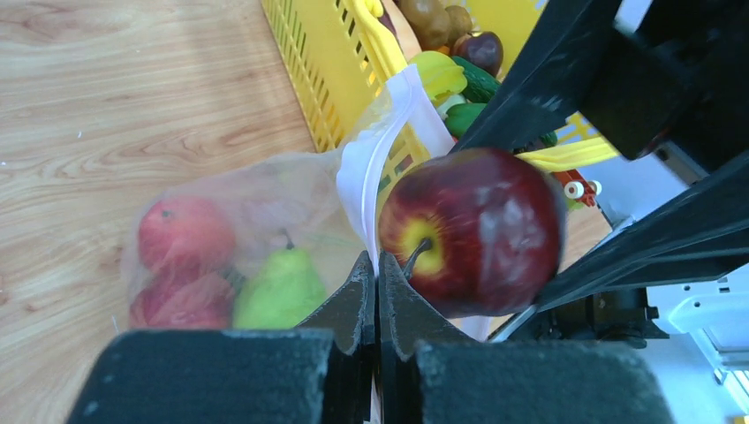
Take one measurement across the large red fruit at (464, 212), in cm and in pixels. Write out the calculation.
Real span: about 6.5 cm
Edges: (426, 162), (532, 299)
Apparent span = sqrt((532 - 426)^2 + (299 - 162)^2) = 173 px
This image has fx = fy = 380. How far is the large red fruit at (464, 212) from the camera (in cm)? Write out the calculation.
Distance from the camera = focal length * real span / apparent span = 380 * 6.5 / 173 = 14.3 cm
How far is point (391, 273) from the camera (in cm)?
11.9
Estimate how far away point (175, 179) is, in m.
0.406
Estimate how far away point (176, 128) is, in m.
0.425
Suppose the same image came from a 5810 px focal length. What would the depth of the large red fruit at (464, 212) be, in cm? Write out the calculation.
Distance from the camera = focal length * real span / apparent span = 5810 * 6.5 / 173 = 218.3 cm
